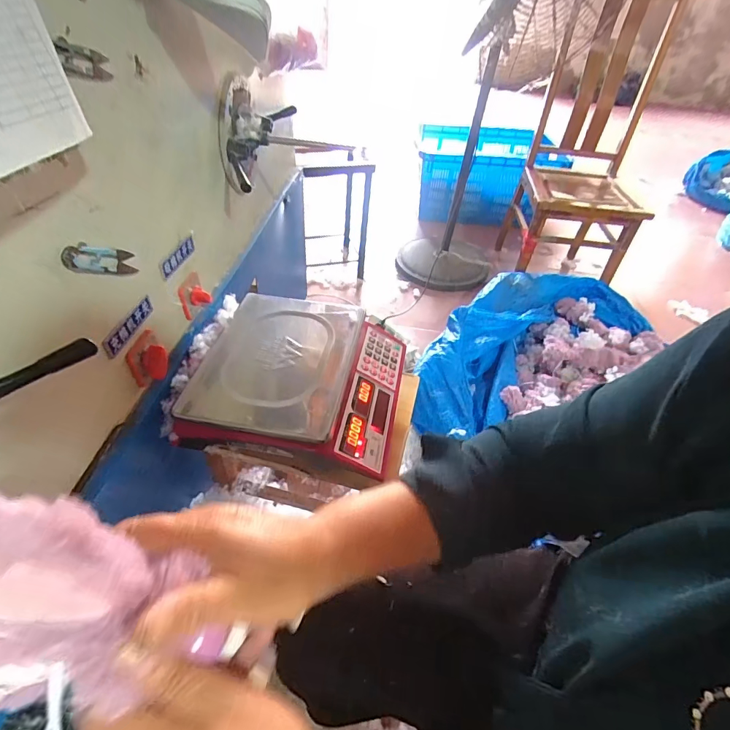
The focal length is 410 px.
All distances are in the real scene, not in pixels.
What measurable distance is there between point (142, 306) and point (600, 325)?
157.7 centimetres

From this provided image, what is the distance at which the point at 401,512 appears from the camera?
0.289 metres

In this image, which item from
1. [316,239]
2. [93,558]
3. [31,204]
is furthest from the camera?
[316,239]

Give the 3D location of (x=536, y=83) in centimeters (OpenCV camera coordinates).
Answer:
(59.5, -97.4, 143.6)

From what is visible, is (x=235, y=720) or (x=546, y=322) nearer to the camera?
(x=235, y=720)

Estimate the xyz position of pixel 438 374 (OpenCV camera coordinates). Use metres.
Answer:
(0.212, 0.026, 1.197)

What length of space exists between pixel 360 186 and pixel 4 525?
154.3cm

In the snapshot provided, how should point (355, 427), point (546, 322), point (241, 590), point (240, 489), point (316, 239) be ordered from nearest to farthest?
point (241, 590)
point (355, 427)
point (240, 489)
point (546, 322)
point (316, 239)

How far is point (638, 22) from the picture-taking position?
1536 mm

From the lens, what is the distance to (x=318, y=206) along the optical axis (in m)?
1.636

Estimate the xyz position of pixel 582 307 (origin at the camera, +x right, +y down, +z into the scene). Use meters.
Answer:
(0.857, -0.226, 1.637)

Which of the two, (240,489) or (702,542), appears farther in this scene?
(240,489)

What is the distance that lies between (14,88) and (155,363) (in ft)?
1.115

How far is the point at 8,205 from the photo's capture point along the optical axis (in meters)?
0.343

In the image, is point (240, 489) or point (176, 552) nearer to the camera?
point (176, 552)

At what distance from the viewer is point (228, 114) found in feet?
2.318

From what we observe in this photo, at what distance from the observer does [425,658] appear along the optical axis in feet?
1.260

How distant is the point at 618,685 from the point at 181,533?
0.227 m

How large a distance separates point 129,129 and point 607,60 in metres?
1.947

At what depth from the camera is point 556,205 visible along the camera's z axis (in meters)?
1.534

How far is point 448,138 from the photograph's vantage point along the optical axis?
7.386ft

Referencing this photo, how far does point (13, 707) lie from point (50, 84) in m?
0.403

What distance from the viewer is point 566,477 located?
32.4 centimetres
